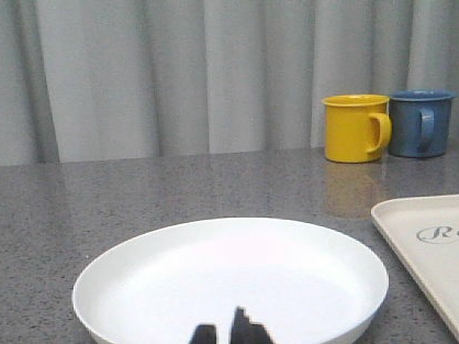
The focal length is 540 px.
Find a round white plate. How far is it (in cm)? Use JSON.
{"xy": [232, 288], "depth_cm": 35.0}
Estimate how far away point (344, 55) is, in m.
0.68
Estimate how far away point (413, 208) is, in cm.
44.6
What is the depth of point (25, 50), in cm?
67.1
